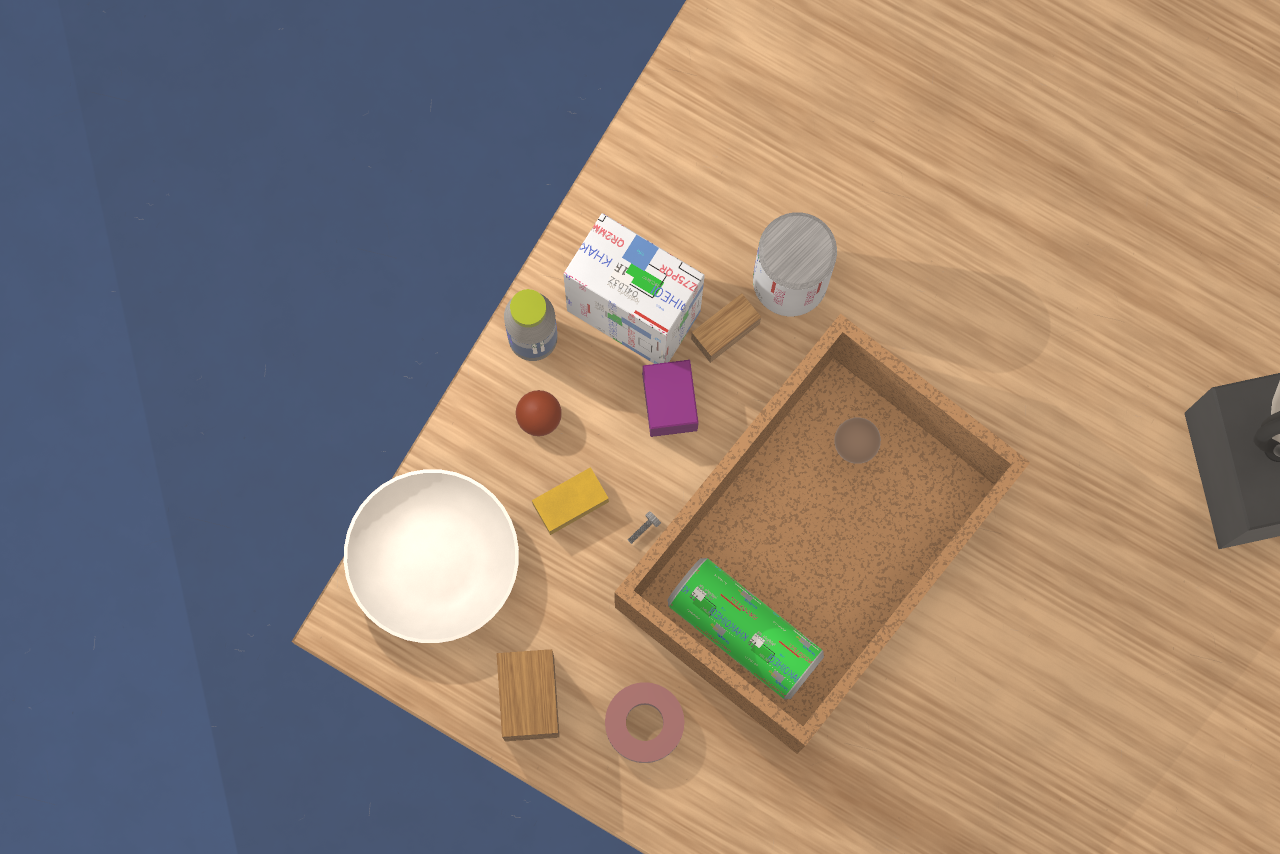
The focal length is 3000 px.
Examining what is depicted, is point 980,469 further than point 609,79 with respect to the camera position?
No

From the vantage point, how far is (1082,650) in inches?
101.46

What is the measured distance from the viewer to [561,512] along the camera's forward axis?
8.433ft

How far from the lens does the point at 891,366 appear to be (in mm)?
2495

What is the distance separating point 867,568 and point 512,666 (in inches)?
12.67

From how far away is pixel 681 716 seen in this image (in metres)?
2.547

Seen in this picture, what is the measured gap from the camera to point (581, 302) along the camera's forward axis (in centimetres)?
254.6

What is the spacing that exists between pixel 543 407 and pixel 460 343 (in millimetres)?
960

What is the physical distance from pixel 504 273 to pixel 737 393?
3.160 feet

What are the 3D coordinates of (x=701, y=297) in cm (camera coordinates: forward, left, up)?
(255.8, -5.2, 11.0)

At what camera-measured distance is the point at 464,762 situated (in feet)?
11.279

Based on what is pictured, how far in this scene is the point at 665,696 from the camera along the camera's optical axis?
8.367 feet

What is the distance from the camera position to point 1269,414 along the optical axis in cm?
248.1

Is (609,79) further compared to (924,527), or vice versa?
(609,79)

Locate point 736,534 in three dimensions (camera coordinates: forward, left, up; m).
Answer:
(2.589, -0.083, -0.093)

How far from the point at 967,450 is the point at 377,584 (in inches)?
20.36

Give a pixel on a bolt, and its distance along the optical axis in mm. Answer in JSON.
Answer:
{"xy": [645, 526], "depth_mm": 2583}

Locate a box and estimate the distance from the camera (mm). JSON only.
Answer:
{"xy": [633, 290], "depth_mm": 2470}
